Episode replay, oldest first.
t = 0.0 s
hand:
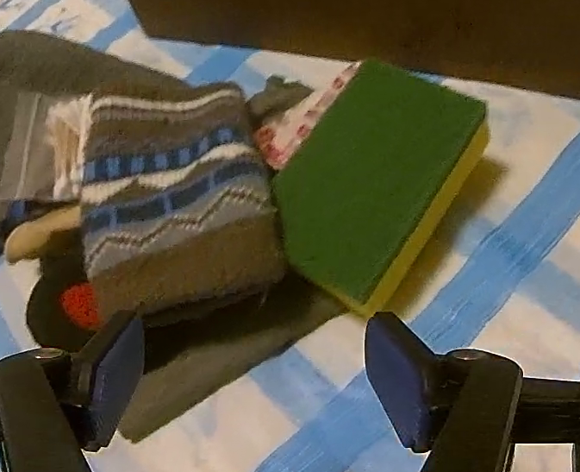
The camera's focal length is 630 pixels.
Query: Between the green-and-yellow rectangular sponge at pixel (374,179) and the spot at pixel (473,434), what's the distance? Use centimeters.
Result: 21.9 cm
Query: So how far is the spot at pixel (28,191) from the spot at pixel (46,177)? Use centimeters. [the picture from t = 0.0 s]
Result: 1.3 cm
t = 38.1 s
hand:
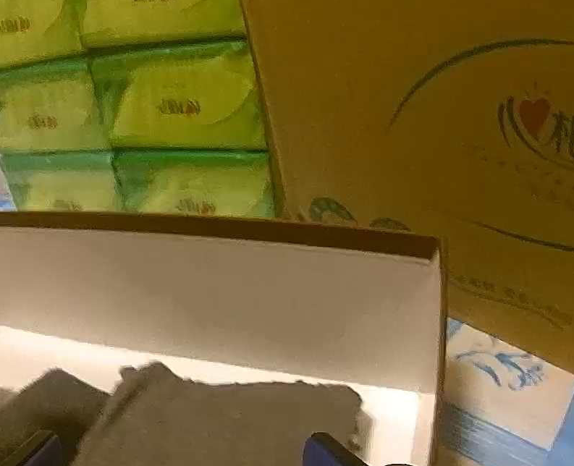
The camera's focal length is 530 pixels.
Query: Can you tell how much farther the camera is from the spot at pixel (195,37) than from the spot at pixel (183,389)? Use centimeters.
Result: 5.1 cm
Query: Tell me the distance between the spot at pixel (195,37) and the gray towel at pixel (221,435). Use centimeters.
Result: 25.5 cm
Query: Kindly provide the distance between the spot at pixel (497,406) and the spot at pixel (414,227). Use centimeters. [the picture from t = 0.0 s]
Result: 20.2 cm
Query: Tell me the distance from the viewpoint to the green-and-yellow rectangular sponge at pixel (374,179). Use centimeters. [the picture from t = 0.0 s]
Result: 28.9 cm
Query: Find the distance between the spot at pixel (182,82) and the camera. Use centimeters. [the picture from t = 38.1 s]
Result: 37.1 cm
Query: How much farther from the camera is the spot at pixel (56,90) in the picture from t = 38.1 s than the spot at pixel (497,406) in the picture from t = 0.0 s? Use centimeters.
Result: 31.7 cm
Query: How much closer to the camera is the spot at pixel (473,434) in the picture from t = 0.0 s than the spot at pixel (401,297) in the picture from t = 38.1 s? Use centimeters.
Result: 18.3 cm
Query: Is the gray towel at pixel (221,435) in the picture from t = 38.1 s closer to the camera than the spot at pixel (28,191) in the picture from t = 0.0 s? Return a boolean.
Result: True
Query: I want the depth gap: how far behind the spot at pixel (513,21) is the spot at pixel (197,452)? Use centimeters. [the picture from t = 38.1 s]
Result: 5.1 cm
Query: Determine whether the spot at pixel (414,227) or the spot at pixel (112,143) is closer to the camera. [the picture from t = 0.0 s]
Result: The spot at pixel (414,227)
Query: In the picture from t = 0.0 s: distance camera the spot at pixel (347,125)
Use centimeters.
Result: 30.6 cm
